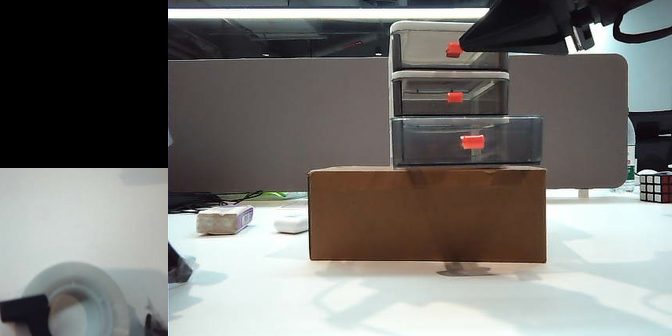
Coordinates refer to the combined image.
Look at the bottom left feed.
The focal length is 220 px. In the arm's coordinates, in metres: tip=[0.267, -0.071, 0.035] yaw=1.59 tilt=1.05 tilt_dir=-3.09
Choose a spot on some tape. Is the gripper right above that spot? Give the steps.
Tape: pixel (113, 304)
Spot straight below the gripper: (58, 328)
Gap right in the image: about 0.025 m
Gap up in the image: about 0.010 m
Image right, in the arm's axes = (cos(yaw), sin(yaw)) = (cos(1.59), sin(1.59)) = (-0.019, 1.000)
Image up, in the arm's axes = (-sin(yaw), cos(yaw)) = (-1.000, -0.019)
Move = gap right * image right + gap up * image up = 0.025 * (-0.019, 1.000) + 0.010 * (-1.000, -0.019) = (-0.010, 0.025) m
New position = tip + move = (0.267, -0.071) + (-0.010, 0.025) = (0.257, -0.046) m
Length of the move = sqrt((-0.010)^2 + 0.025^2) = 0.027 m
Lined up (within 0.02 m)? 0.027 >= 0.02, so no
